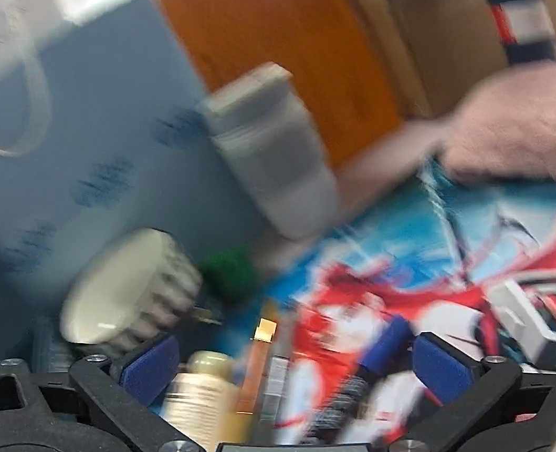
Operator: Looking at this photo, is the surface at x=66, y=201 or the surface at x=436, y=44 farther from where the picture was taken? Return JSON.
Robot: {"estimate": "surface at x=436, y=44"}
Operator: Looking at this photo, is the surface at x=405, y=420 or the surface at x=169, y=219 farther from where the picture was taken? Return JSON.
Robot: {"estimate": "surface at x=169, y=219"}
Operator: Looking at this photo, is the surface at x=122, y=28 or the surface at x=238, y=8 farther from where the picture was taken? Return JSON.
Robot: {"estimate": "surface at x=238, y=8"}
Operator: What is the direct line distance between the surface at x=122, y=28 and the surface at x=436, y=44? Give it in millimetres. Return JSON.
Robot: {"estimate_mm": 340}
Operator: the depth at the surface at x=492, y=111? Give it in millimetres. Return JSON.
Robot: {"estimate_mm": 286}
